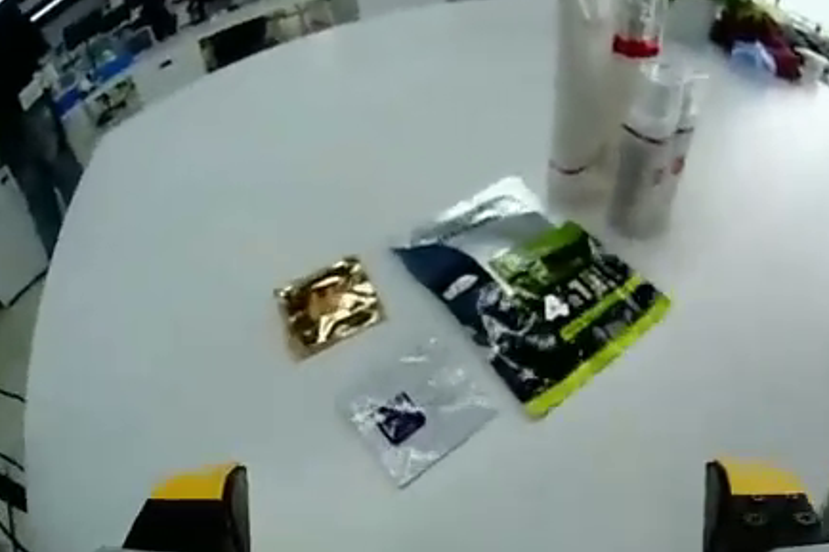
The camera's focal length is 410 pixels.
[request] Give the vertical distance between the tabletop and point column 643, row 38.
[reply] About 13.0 cm
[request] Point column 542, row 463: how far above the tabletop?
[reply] About 0.0 cm
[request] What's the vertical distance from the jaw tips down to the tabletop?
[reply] About 6.4 cm
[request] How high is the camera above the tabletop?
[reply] About 19.2 cm
